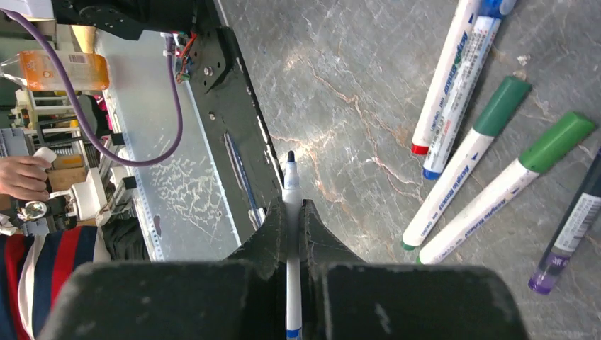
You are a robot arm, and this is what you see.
Q1. Work out which of point x=344, y=93 and point x=457, y=298 is closer to the camera.
Options: point x=344, y=93 | point x=457, y=298
A1. point x=457, y=298

Q2. Is point x=385, y=77 less than 0.15 m out from the lens?
Options: No | Yes
A2. No

Q3. From where the camera is, is point x=297, y=184 the more distant one compared to point x=442, y=148?
Options: Yes | No
A3. No

Q4. distance from camera to point x=492, y=183?
Options: 0.166 m | 0.104 m
A4. 0.166 m

Q5. How much distance separates the camera from point x=541, y=120?
Options: 0.282 m | 0.152 m
A5. 0.152 m

Q6. In the actual world, point x=541, y=120 is how far from point x=385, y=77?
Options: 0.166 m | 0.297 m | 0.093 m
A6. 0.093 m

Q7. Using depth, how far is point x=344, y=93 from point x=457, y=298?
Options: 0.416 m | 0.219 m | 0.115 m
A7. 0.219 m

Q8. How far is point x=492, y=183 from point x=297, y=184?
Options: 0.109 m | 0.198 m
A8. 0.109 m

